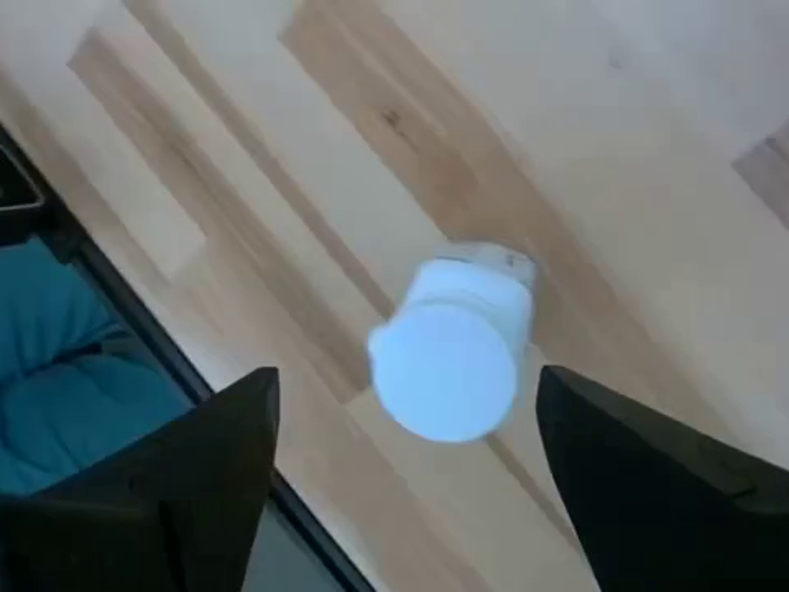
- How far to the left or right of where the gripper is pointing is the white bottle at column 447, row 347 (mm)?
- About 12 millimetres to the right.
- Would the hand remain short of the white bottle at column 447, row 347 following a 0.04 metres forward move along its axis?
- Nope
